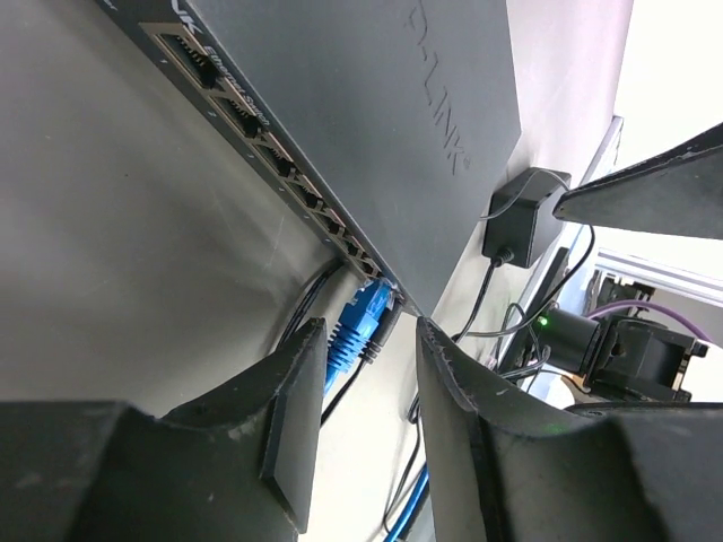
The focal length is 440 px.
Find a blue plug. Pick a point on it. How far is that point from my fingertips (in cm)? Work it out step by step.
Where the fingertips would meet: pixel (370, 328), depth ~ 14.9 cm
Blue plug: pixel (359, 316), depth ~ 15.1 cm
Forward = object depth - fingertip depth = 15.1 - 14.9 = 0.2 cm
Right of the fingertips ~ -0.3 cm
Down from the fingertips ~ -0.4 cm
Total distance = sqrt(forward**2 + right**2 + down**2) = sqrt(0.2**2 + (-0.3)**2 + (-0.4)**2) = 0.5 cm
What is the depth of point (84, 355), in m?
0.096
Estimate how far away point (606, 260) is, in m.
0.786
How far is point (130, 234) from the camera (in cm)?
9.6
